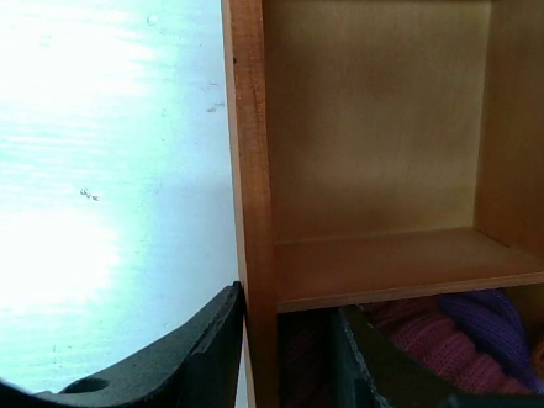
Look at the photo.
Point [306, 189] lies at roughly 17 cm from the camera.
In camera coordinates, point [420, 43] has a depth of 16 cm.
From where the picture was taken, point [243, 3] is about 11 cm away.
The camera is separated from point [528, 231] by 15 cm.
